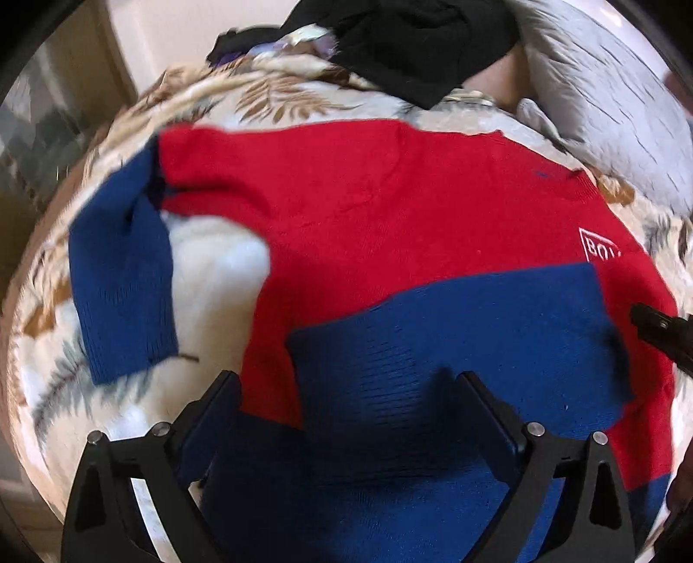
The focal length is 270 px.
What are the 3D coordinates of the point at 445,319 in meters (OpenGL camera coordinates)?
(0.050, -0.011, -0.127)

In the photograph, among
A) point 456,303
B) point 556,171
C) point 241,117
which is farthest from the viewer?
point 241,117

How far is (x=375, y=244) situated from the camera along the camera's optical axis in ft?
0.485

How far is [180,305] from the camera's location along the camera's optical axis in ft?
0.450

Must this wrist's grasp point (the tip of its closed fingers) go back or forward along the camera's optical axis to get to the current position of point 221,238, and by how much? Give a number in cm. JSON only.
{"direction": "forward", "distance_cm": 2.1}

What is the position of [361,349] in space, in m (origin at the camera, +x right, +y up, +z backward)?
(0.007, -0.023, -0.121)

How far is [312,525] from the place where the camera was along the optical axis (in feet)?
0.276

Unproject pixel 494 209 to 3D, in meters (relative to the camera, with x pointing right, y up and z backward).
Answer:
(0.113, 0.067, -0.171)

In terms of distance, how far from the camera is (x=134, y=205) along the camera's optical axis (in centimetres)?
14.4

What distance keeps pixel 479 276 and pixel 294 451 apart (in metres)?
0.134

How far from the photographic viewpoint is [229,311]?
135 mm

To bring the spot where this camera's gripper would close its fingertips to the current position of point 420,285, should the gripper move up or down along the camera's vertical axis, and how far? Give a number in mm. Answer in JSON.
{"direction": "up", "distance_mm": 42}

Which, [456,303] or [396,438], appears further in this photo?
[456,303]

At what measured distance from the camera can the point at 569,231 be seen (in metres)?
0.169

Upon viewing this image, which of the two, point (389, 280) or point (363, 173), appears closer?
point (389, 280)

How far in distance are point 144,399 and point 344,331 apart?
127 mm

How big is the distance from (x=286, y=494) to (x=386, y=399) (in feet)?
0.208

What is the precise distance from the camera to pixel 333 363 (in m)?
0.118

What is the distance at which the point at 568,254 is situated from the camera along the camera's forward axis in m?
0.158

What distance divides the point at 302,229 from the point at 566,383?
0.177 meters

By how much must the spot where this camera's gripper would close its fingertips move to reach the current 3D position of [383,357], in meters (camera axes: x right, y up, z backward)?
(0.018, 0.008, 0.011)

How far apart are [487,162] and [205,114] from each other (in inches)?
13.82

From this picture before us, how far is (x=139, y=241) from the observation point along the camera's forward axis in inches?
5.56

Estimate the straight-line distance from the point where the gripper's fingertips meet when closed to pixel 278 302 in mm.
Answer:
47

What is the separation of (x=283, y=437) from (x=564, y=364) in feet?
0.514

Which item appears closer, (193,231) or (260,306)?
(260,306)

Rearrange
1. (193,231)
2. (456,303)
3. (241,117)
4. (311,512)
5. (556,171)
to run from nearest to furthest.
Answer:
(311,512) < (456,303) < (193,231) < (556,171) < (241,117)
